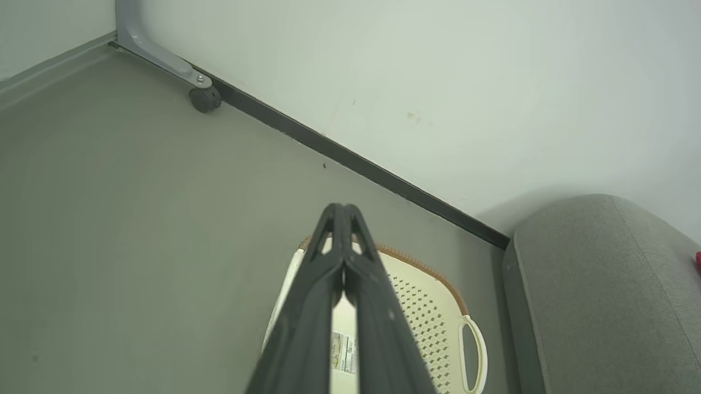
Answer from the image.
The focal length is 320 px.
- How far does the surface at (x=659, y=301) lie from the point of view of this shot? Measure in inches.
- Close to 18.4 in.
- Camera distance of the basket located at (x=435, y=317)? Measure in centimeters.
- Around 54.1 cm.
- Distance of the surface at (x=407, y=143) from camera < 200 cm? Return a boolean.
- true
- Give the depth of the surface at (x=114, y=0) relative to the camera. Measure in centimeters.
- That's 56.1 cm.
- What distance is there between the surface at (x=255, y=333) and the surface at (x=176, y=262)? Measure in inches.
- 6.6 in
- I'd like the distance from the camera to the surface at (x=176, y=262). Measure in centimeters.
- The depth is 47.7 cm.
